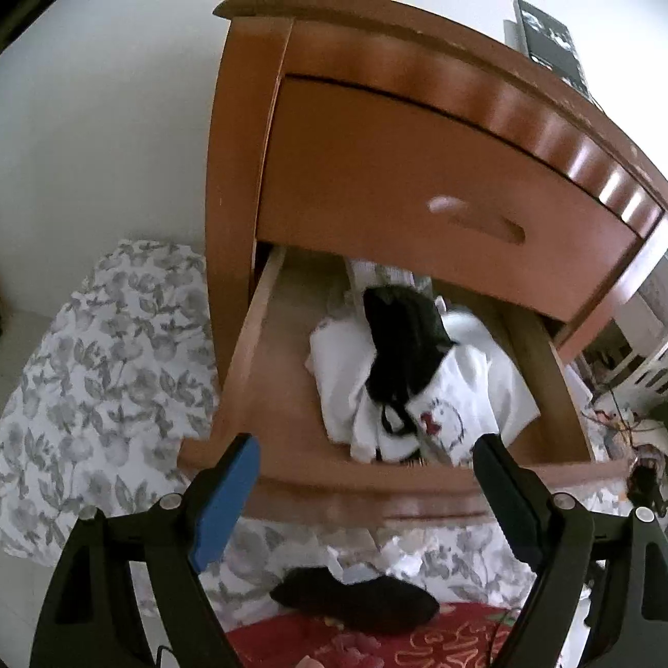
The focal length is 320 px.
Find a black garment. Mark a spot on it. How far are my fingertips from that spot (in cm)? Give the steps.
Where the fingertips would meet: at (363, 435), depth ≈ 13.1 cm
Black garment: at (410, 337), depth ≈ 26.0 cm
Forward = object depth − fingertip depth = 26.0 − 13.1 = 12.9 cm
Right of the fingertips ≈ 3.8 cm
Down from the fingertips ≈ -4.8 cm
Distance = √(forward² + right² + down²) = √(12.9² + 3.8² + (-4.8)²) = 14.3 cm
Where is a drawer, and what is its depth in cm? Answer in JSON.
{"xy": [384, 179], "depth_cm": 22.0}
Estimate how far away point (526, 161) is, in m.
0.196
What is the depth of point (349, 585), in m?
0.267
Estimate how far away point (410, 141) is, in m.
0.194
